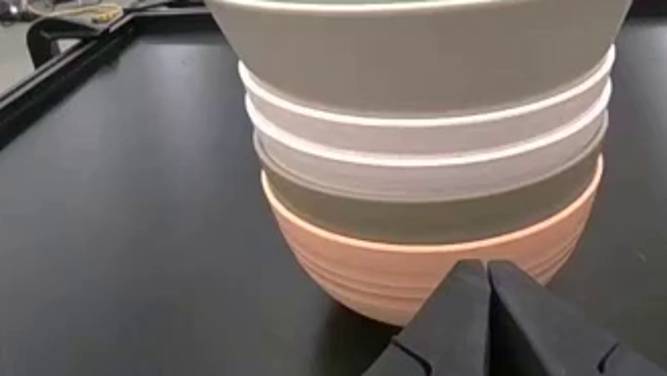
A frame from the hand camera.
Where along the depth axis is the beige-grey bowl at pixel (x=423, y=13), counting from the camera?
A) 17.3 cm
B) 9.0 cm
A) 17.3 cm
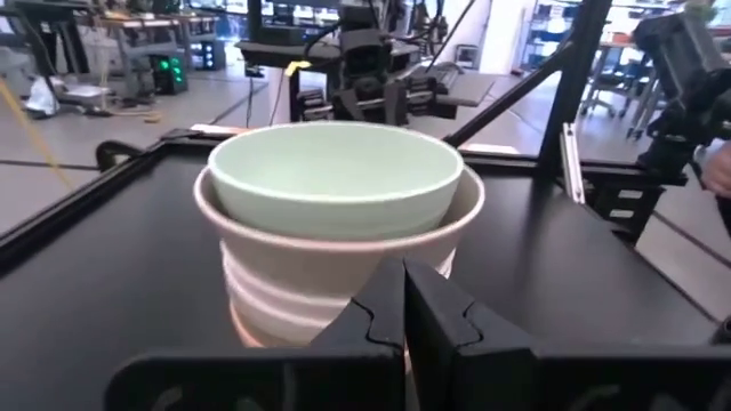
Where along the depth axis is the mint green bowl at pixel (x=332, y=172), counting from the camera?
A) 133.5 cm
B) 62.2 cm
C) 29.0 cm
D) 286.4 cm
C) 29.0 cm
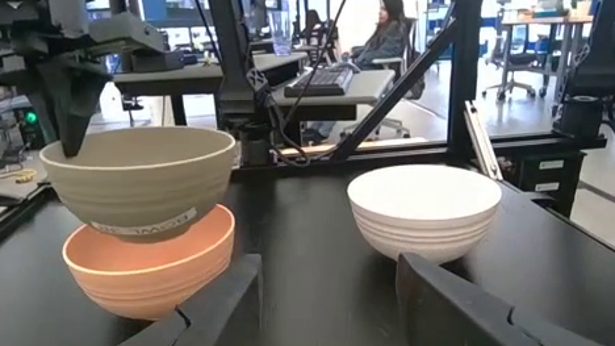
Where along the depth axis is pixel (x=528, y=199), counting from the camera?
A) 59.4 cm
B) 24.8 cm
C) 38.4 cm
A) 59.4 cm
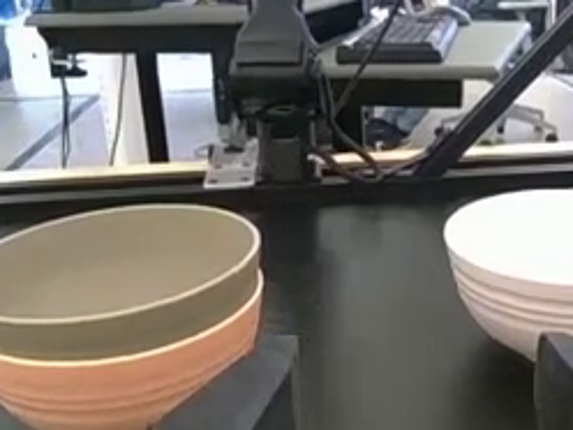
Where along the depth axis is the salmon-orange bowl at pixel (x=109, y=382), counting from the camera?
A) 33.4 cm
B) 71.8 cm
A) 33.4 cm
